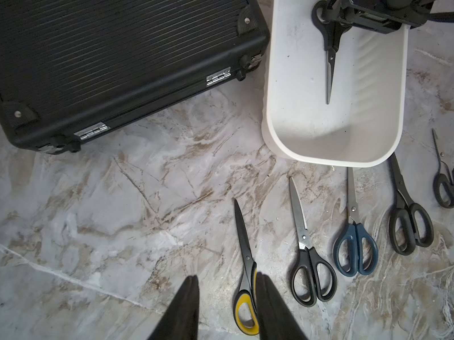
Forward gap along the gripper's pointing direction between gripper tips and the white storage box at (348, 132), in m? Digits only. 0.214
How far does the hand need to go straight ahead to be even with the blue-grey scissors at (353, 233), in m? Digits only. 0.143
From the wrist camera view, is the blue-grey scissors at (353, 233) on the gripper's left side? no
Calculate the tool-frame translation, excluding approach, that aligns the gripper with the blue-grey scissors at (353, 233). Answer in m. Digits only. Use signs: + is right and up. +0.177, -0.103
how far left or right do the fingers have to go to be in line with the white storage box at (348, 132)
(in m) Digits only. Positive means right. +0.176
